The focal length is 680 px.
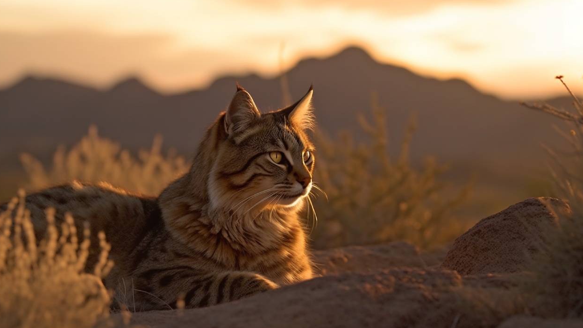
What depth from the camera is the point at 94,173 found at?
1336 centimetres

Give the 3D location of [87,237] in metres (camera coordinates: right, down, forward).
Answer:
(-1.72, 0.62, 5.69)

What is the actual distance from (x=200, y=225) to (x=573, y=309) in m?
3.02

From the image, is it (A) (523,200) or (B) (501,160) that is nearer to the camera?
(A) (523,200)

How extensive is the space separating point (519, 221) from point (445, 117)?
192 feet

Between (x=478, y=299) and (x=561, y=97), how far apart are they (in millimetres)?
42559

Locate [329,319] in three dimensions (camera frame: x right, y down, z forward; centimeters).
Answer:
(21, 86, 373)

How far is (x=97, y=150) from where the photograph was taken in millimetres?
13271

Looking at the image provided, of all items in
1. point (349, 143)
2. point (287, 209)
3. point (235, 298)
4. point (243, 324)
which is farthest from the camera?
point (349, 143)

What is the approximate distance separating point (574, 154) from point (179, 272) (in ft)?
10.0

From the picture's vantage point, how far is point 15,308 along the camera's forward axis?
3.55 metres

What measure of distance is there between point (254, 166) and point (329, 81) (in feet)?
204

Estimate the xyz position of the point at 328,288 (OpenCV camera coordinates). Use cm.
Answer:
(22, 75, 405)

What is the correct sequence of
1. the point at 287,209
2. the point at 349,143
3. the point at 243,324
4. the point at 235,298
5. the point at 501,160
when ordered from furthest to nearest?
the point at 501,160
the point at 349,143
the point at 287,209
the point at 235,298
the point at 243,324

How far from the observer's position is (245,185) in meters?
5.63

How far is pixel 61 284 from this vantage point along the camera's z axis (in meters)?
3.79

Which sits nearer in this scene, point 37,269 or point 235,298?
point 37,269

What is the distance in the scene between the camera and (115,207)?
20.1ft

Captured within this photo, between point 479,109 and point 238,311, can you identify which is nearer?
point 238,311

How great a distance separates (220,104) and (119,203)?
220ft

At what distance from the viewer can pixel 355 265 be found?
7.74 metres

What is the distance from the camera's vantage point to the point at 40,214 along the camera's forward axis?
587 centimetres

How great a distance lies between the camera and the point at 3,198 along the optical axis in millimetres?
19607
